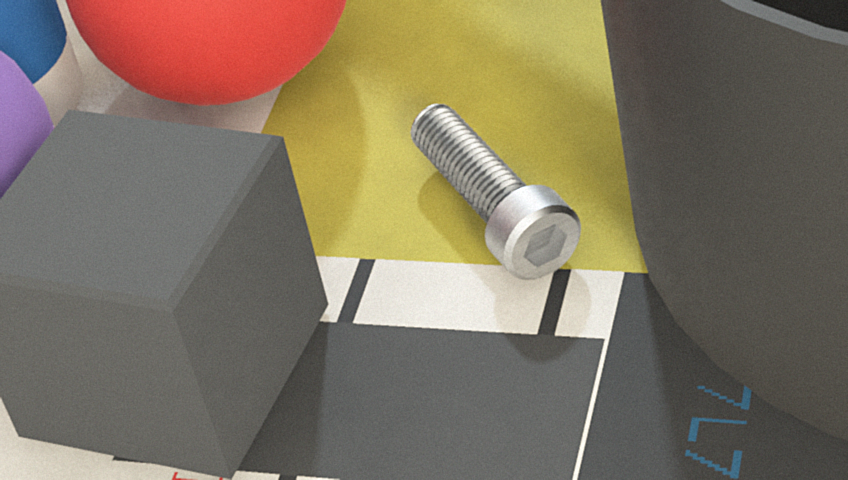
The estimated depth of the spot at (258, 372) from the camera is 373 mm.
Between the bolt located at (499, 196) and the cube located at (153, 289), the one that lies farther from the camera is the bolt.
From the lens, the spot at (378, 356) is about 389 mm away.
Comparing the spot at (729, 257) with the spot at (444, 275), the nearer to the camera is the spot at (729, 257).
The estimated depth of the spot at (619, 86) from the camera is 363 mm.
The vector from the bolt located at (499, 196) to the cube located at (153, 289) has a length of 88 mm.
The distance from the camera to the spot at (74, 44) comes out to 490 mm.
